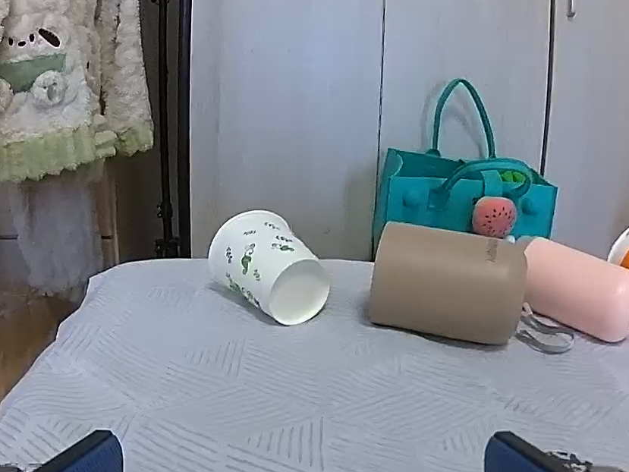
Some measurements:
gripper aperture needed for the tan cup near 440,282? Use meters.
Approx. 0.072 m
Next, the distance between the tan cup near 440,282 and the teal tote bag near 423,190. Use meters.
Approx. 0.514 m
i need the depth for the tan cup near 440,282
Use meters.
Approx. 0.371 m
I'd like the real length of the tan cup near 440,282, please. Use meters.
Approx. 0.105 m
